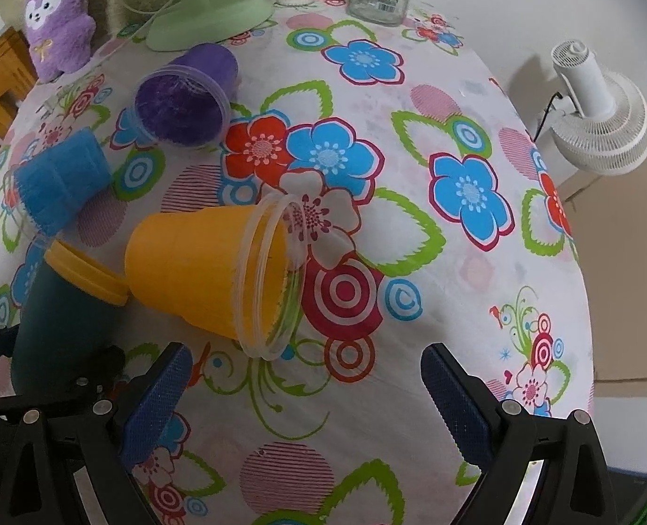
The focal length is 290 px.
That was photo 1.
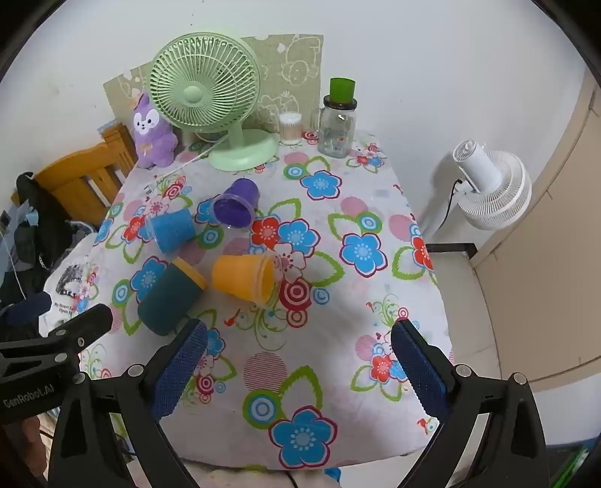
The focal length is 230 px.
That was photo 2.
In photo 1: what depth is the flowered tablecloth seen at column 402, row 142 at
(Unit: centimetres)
I'd say 21.2cm.
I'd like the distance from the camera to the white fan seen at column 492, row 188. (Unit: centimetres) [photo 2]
The white fan seen at column 492, row 188 sits about 48.5cm away.
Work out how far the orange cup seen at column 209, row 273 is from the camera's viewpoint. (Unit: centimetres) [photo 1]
The camera is 10.5cm from the orange cup seen at column 209, row 273.
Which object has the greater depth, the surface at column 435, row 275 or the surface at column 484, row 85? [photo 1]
The surface at column 484, row 85, by depth.
